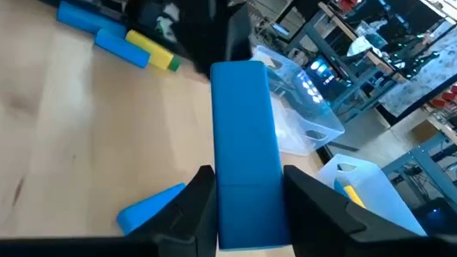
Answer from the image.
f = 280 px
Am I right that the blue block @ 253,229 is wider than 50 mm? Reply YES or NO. NO
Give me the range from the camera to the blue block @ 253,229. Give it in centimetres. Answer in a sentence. From the viewpoint of this photo, the blue block @ 253,229 is 9.2 cm away.
